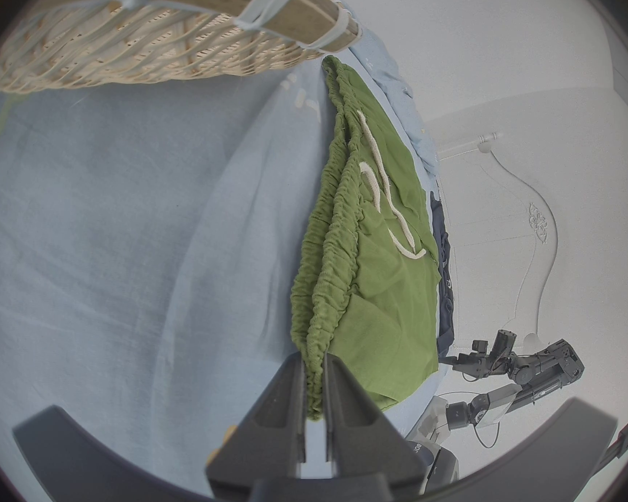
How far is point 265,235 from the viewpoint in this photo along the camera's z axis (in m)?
0.102

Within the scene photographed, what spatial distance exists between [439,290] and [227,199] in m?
0.650

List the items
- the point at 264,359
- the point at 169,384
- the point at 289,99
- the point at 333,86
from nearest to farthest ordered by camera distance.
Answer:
the point at 169,384
the point at 264,359
the point at 289,99
the point at 333,86

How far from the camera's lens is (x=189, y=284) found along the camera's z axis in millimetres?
68

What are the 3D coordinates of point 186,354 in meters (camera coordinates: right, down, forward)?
(-0.052, 0.042, 0.061)

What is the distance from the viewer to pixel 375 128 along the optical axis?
191 millimetres

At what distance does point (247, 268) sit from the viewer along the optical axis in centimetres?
9.1

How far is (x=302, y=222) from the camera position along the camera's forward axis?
0.409 feet

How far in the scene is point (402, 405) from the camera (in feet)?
0.764

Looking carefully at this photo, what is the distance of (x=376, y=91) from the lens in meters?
0.417

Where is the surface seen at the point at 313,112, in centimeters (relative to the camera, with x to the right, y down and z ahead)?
(-0.1, -13.0, 15.3)

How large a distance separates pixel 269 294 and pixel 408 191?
23.6 centimetres

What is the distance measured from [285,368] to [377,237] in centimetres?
11.1

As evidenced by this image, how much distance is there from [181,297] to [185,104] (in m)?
0.096

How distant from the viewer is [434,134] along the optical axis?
1.300 m

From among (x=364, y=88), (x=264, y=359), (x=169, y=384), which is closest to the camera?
(x=169, y=384)

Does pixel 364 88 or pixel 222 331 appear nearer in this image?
pixel 222 331

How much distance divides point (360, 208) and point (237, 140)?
3.59 inches

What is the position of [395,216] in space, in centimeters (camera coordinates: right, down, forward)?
(9.8, -4.2, 21.3)

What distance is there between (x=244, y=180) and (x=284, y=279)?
60 mm

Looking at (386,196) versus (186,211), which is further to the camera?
(386,196)

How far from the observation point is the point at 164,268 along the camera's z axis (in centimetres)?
6.2

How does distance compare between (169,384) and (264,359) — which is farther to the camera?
(264,359)
